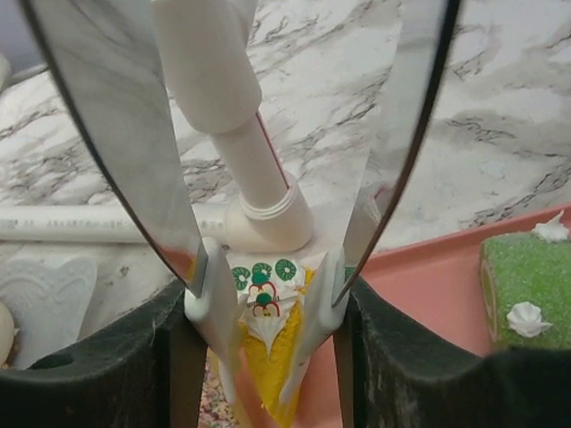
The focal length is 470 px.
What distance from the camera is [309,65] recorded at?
1.237 ft

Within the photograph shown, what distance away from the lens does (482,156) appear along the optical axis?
0.928 ft

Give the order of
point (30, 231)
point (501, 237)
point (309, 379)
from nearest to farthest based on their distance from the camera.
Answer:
1. point (501, 237)
2. point (309, 379)
3. point (30, 231)

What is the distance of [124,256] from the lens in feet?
1.061

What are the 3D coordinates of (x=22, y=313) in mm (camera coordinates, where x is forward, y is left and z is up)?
(307, 171, -64)

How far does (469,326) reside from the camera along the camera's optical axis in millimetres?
229

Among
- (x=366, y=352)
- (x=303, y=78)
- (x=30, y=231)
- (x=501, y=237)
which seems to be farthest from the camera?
(x=303, y=78)

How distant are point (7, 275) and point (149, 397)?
0.964 ft

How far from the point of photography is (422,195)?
11.06 inches

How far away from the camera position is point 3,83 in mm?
499

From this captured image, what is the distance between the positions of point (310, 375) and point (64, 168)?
0.279 m

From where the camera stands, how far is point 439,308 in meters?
0.238

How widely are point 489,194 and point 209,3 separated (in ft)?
0.630

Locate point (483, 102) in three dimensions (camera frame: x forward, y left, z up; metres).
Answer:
(0.305, -0.130, 0.073)

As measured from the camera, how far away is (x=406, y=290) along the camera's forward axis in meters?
0.248

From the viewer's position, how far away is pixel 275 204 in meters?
0.243

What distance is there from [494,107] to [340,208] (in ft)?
0.396

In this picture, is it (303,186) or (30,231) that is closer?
(303,186)

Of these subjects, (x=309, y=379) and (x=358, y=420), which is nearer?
(x=358, y=420)

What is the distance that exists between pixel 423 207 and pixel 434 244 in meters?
0.035

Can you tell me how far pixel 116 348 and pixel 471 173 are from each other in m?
0.246

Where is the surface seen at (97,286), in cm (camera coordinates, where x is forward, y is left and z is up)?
(31.6, 12.5, -4.8)

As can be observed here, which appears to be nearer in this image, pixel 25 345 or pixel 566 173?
pixel 566 173
